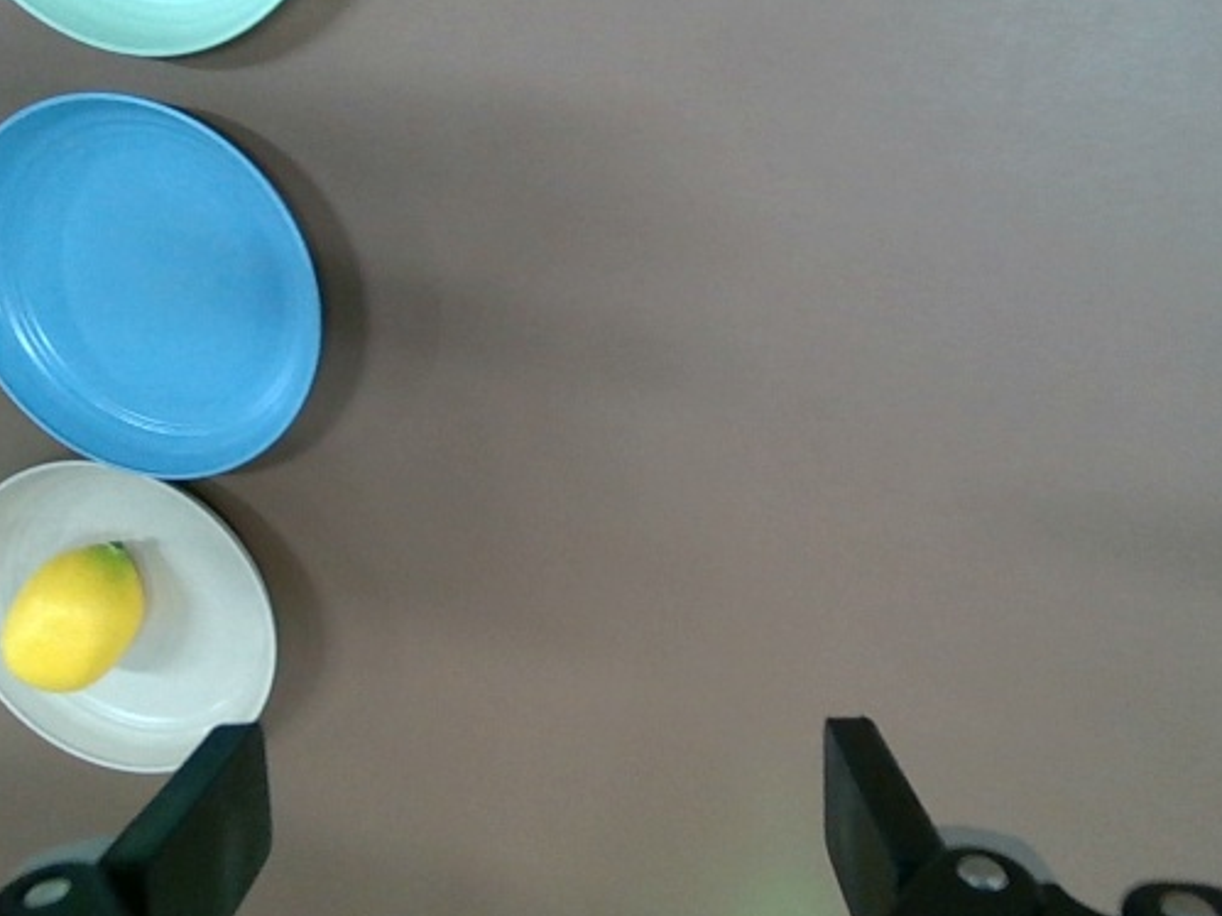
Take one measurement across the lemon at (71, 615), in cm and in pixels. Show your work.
Real size ≈ 6.4 cm
Opposite edges: (31, 575), (116, 660)
Size in pixels = √((116 − 31)² + (660 − 575)²) = 120 px
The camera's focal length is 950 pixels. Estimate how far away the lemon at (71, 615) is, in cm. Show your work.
Distance from the camera = focal length × real size / size in pixels = 950 × 6.4 / 120 = 50.7 cm
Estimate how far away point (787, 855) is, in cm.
54.9
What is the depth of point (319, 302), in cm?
45.8
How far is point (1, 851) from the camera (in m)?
0.649
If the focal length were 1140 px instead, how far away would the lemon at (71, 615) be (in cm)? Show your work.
Distance from the camera = focal length × real size / size in pixels = 1140 × 6.4 / 120 = 60.8 cm
